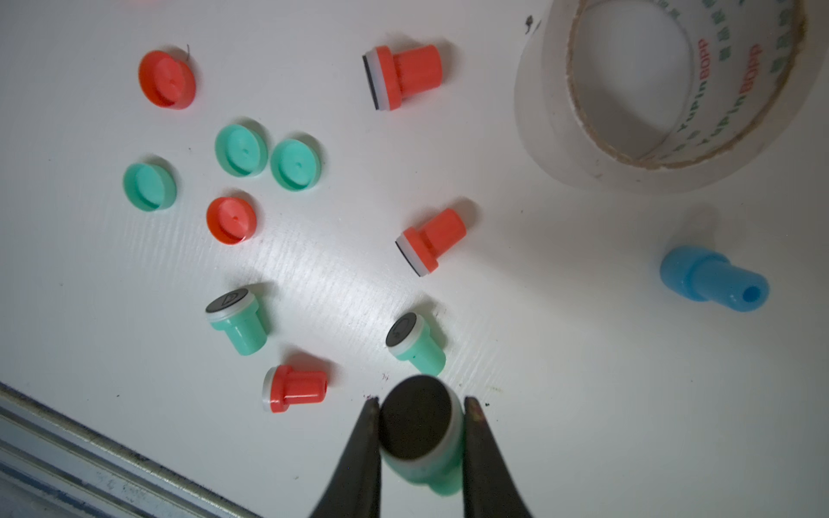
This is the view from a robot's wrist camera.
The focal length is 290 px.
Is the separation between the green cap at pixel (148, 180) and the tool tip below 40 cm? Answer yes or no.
Yes.

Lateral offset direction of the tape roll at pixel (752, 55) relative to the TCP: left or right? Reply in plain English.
From the hand's current position, the tape roll at pixel (752, 55) is to the right.

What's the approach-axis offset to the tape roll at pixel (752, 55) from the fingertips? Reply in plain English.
Looking down the gripper's axis, the fingertips are behind the tape roll at pixel (752, 55) by 7.4 cm.

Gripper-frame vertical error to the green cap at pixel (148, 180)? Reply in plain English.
In gripper coordinates, the vertical correction needed to align with the green cap at pixel (148, 180) is 4.7 cm up.

